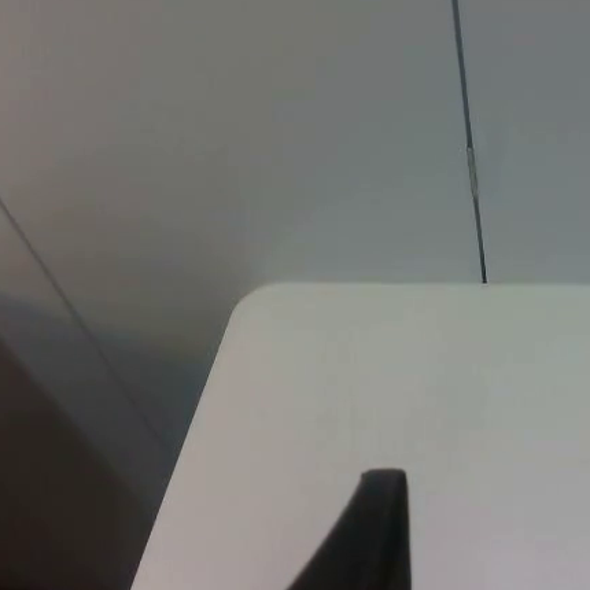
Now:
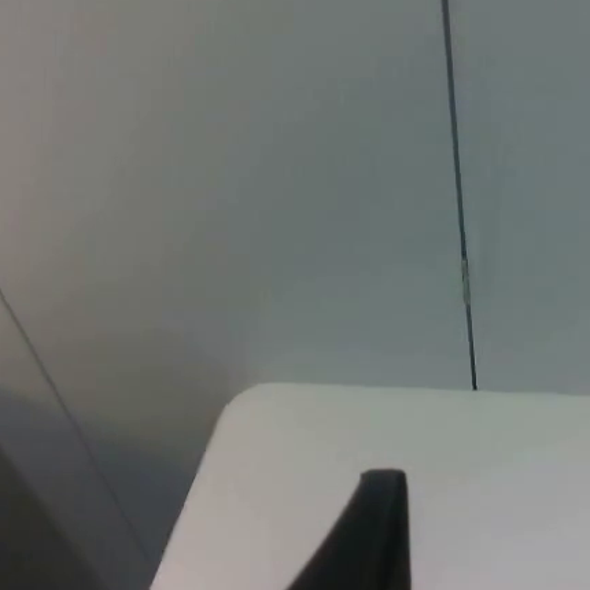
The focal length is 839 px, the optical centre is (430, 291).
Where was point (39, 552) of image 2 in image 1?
[63, 457]
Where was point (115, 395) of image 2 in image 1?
[125, 301]
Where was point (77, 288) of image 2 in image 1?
[76, 193]
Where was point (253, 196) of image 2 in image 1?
[247, 88]
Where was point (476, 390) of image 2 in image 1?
[486, 283]
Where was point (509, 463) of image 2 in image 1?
[522, 354]
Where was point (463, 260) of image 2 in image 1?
[468, 148]
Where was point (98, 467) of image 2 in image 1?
[114, 373]
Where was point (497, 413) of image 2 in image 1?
[508, 306]
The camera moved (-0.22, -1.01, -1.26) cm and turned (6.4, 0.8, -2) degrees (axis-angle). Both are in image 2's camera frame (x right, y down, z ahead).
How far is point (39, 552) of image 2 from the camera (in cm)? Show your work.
In image 1: (63, 457)
Lens distortion: small
Corrected for the turn = (63, 457) rotated by (-6.4, -0.8, 2) degrees = (31, 545)
Shift in x = 31 - 39 = -8 px, too small to triangulate
Depth by eye ≈ 98.2 cm
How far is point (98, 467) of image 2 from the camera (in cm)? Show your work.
In image 1: (114, 373)
Lens distortion: small
Corrected for the turn = (114, 373) rotated by (-6.4, -0.8, 2) degrees = (91, 458)
Shift in y = 458 - 467 = -9 px, too small to triangulate
Depth by eye ≈ 86.5 cm
